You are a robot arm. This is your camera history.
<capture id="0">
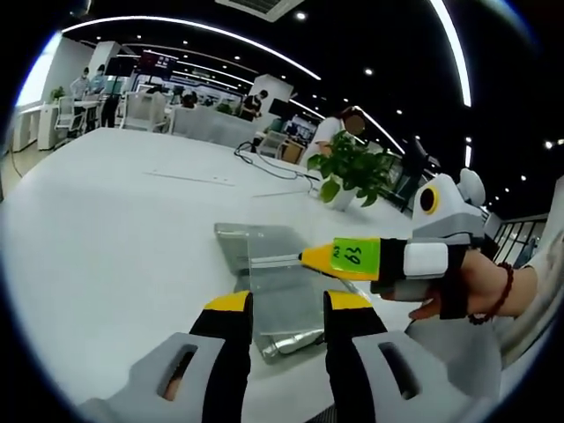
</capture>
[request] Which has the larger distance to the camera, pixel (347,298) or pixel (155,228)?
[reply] I'd go with pixel (155,228).
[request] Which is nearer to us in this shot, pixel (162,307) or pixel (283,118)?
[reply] Looks like pixel (162,307).
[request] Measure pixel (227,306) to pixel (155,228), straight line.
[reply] Roughly 26.0 centimeters.
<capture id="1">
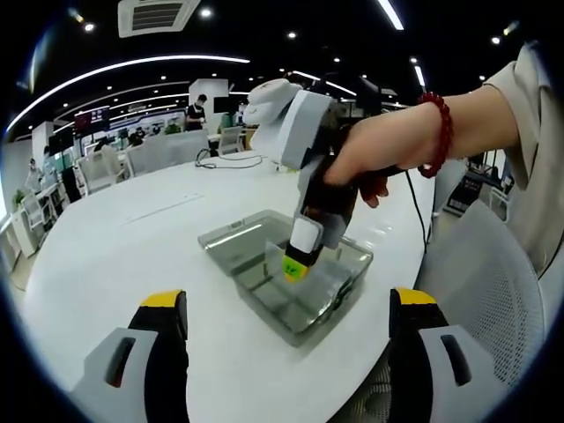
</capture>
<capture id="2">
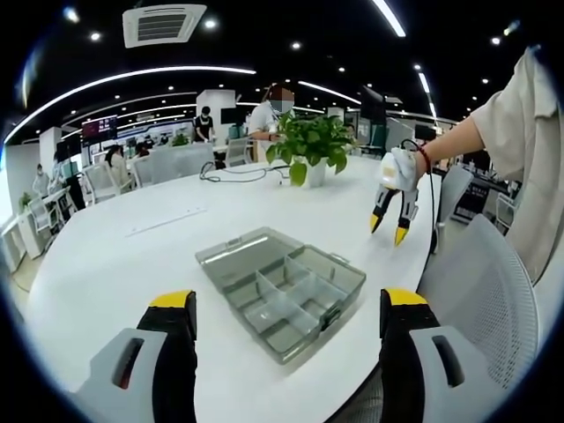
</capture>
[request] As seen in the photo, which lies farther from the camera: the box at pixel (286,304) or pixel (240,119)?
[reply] I'd go with pixel (240,119).
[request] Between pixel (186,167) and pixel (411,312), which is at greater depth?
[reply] Pixel (186,167) is the more distant one.
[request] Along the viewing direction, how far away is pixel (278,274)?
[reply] That's 27.5 centimeters.
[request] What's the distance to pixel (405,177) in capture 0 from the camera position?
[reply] Estimated at 176.4 centimeters.
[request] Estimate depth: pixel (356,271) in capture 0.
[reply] 9.7 centimeters from the camera.
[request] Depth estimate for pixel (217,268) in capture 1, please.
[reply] Roughly 27.1 centimeters.
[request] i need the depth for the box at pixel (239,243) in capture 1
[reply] The camera is 29.2 centimeters from the box at pixel (239,243) in capture 1.
